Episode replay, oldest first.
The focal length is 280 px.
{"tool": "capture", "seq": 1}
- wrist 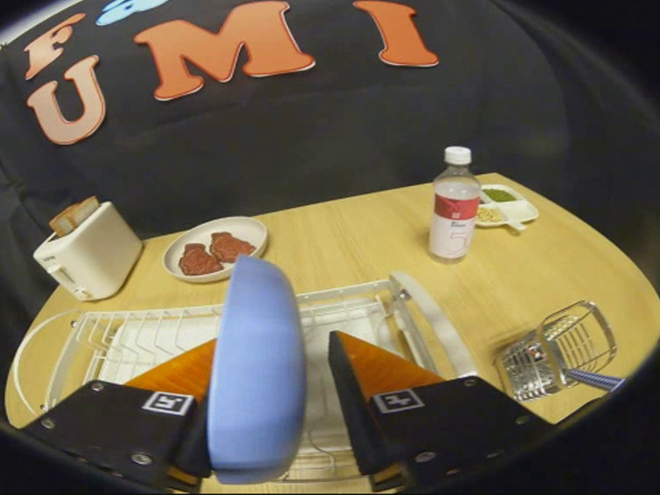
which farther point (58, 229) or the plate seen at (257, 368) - point (58, 229)
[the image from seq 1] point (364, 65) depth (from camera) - 0.47 meters
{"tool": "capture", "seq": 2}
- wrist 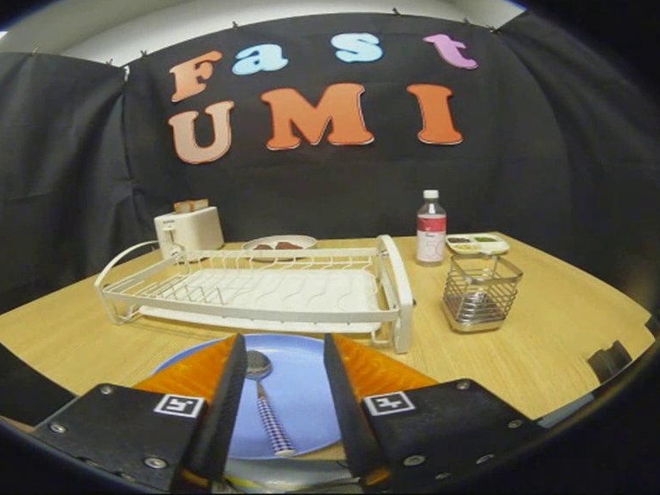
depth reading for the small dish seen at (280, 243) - 0.81 meters
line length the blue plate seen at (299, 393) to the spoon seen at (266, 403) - 0.04 meters
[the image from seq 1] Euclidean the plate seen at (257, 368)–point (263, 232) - 0.39 meters
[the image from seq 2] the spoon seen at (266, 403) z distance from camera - 0.22 meters
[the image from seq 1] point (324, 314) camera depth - 0.32 meters
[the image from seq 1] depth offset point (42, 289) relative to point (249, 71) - 0.09 meters
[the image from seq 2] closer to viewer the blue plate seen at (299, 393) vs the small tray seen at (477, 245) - the blue plate
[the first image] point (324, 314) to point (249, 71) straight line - 0.52 meters
